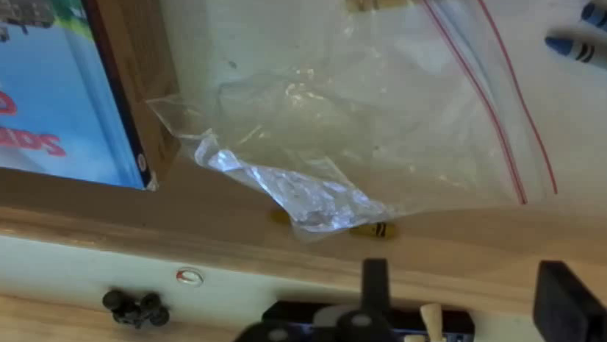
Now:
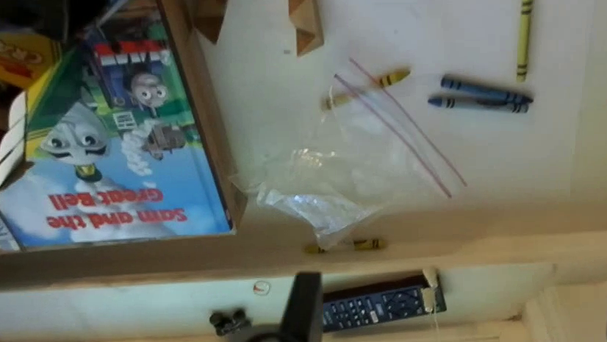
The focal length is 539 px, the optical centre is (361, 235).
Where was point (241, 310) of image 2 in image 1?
[155, 296]
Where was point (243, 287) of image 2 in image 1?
[161, 269]
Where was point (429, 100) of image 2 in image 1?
[550, 38]
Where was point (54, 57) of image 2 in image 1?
out of view
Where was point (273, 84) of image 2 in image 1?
out of view
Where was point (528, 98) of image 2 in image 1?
out of view
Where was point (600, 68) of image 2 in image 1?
out of view
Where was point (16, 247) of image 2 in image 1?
out of view
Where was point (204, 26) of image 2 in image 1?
out of view
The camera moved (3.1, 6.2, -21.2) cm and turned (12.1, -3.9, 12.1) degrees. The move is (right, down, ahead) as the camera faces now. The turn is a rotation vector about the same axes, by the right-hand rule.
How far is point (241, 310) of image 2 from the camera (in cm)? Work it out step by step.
Match in image 1: (155, 296)
Lens distortion: small
Without the rotation = (155, 296) rotated by (-12.1, 3.9, -12.1) degrees = (216, 453)
Shift in y = 453 - 310 = 143 px
Pixels from centre = 453 - 235 = 218 px
Depth = (focal length * move down - pixels from centre * move ahead) / shift = (539 * 6.2 - 218 * (-21.2)) / 143 = (3341.8 - (-4621.6)) / 143 = 7963.4 / 143 = 55.7 cm
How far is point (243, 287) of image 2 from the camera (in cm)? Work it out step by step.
Match in image 1: (161, 269)
Lens distortion: small
Without the rotation = (161, 269) rotated by (-12.1, 3.9, -12.1) degrees = (218, 423)
Shift in y = 423 - 287 = 136 px
Pixels from centre = 423 - 235 = 188 px
Depth = (focal length * move down - pixels from centre * move ahead) / shift = (539 * 6.2 - 188 * (-21.2)) / 136 = (3341.8 - (-3985.6)) / 136 = 7327.4 / 136 = 53.9 cm
